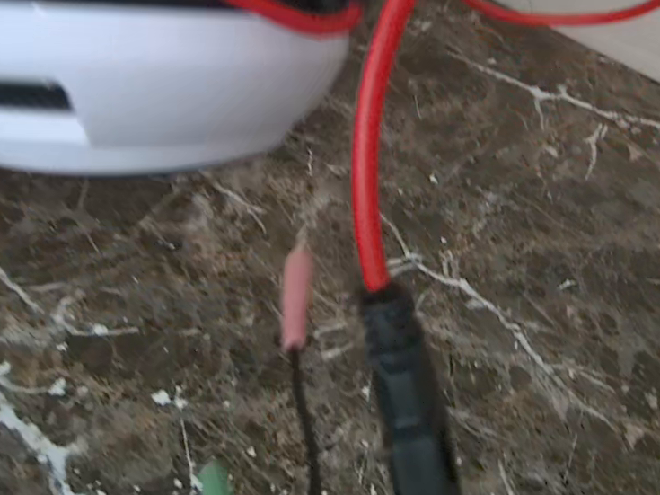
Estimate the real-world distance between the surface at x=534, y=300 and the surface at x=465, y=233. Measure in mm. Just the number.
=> 74
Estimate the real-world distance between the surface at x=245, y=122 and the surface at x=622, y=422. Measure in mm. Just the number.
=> 381
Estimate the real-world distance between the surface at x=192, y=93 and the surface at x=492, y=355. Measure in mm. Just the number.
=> 361
